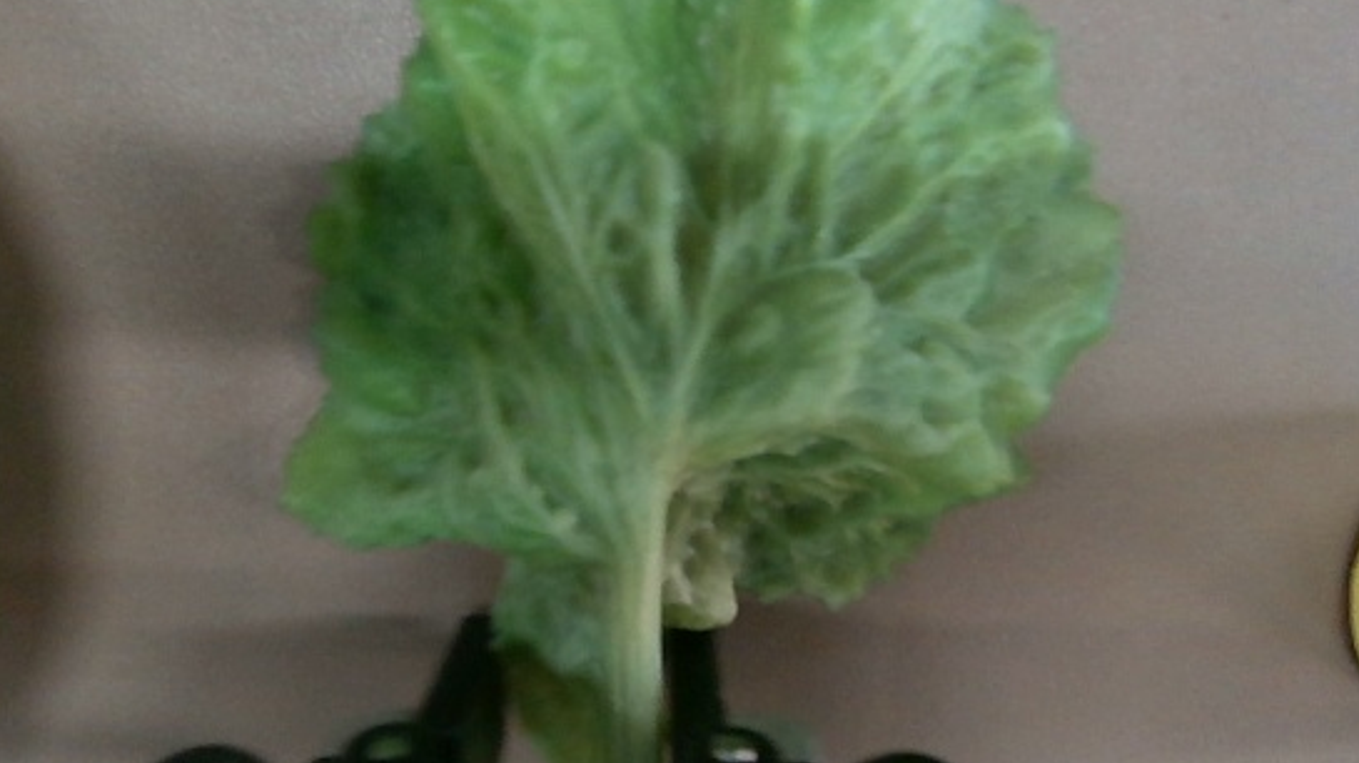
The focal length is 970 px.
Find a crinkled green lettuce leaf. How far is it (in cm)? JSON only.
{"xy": [701, 352], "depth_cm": 11.8}
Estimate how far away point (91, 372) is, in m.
0.14
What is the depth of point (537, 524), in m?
0.12
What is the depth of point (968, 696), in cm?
16.4
